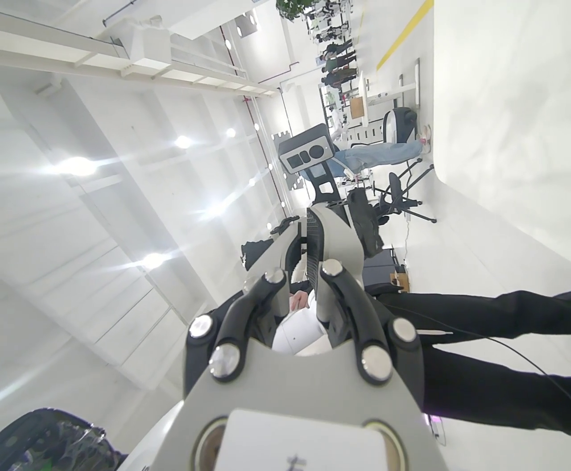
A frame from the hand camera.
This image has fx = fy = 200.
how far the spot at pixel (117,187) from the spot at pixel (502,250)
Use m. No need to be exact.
Close to 6.02 m.
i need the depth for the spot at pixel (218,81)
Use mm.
I'd estimate 5825 mm.
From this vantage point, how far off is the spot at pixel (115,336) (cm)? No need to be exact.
Close to 372 cm.
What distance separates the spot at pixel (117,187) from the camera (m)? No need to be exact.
The spot at pixel (117,187) sits about 4.16 m away.
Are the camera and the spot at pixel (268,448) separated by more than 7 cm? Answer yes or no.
No.
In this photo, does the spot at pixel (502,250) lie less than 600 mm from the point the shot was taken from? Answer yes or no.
No.
